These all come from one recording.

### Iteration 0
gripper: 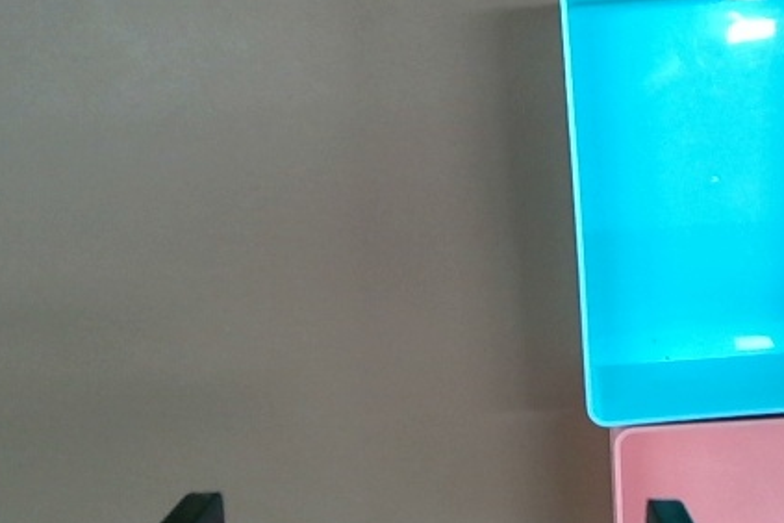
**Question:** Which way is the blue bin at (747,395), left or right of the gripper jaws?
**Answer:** right


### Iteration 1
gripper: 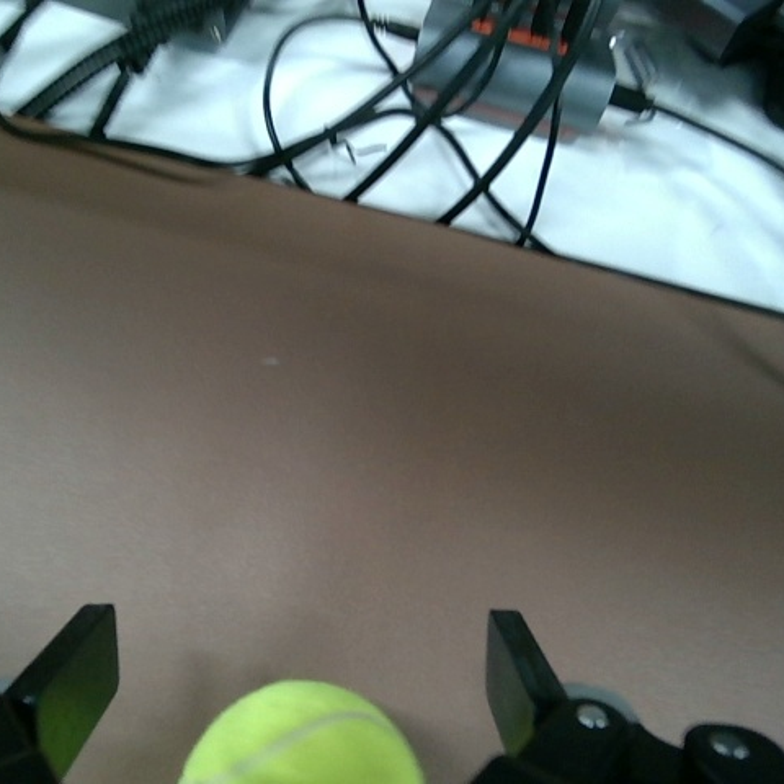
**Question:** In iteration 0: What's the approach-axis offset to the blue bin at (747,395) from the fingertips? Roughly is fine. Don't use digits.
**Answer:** thirty-six centimetres

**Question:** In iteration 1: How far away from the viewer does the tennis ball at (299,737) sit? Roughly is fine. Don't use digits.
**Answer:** sixteen centimetres

